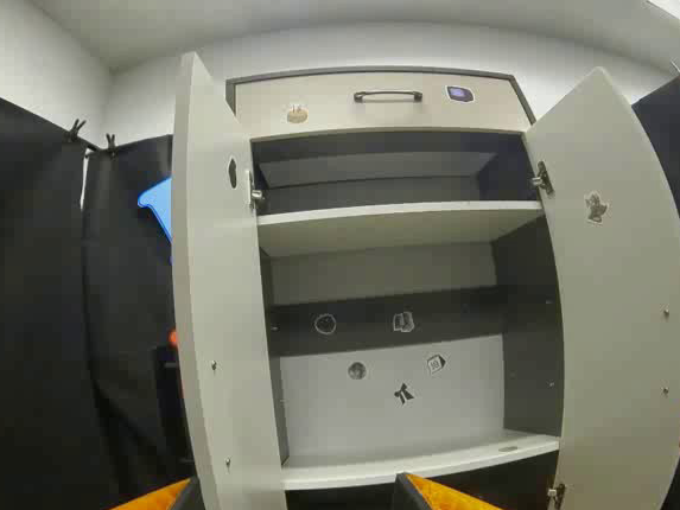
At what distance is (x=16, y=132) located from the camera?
69.2 centimetres

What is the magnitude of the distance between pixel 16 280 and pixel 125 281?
12.47 inches

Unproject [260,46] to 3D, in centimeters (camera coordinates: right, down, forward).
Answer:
(-34.2, -116.2, 154.9)

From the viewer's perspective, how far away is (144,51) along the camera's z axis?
59.36 inches

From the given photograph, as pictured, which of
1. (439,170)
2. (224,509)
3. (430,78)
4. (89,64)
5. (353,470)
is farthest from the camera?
(89,64)

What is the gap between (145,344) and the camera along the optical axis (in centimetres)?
87.7

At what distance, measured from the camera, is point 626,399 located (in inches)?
13.31

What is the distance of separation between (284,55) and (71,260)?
136.2cm

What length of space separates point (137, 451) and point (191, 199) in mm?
921

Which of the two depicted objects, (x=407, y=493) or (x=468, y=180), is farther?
(x=468, y=180)

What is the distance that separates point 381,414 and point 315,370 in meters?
0.17

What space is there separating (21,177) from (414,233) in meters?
0.97

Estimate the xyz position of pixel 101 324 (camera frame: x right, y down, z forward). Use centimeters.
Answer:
(-64.4, 19.0, 86.4)

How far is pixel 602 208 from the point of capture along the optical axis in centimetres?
42.0

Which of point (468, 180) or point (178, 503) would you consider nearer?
point (178, 503)

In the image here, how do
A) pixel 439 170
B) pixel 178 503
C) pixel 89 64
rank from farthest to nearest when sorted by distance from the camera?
pixel 89 64 > pixel 439 170 > pixel 178 503

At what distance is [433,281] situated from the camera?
76.6 centimetres

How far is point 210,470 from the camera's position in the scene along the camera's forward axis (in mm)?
222

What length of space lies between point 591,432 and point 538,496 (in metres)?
0.20

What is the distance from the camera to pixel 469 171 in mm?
793

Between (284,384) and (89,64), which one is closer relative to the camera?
(284,384)

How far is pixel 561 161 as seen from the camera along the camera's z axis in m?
0.50

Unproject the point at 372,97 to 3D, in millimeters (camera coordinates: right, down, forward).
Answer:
(59, -308, 600)
